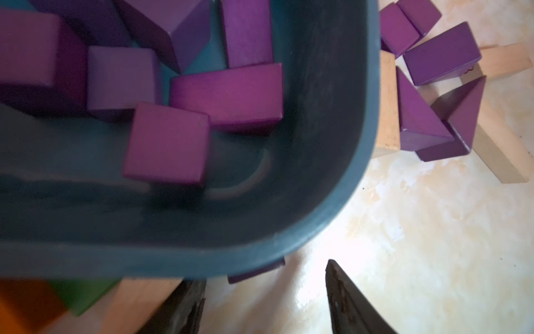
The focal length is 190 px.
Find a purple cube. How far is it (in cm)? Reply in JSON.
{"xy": [169, 137], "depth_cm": 7.7}
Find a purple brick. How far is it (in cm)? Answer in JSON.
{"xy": [440, 59], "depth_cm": 14.6}
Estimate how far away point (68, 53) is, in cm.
7.8
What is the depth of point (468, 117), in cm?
12.1
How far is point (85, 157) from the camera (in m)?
0.092
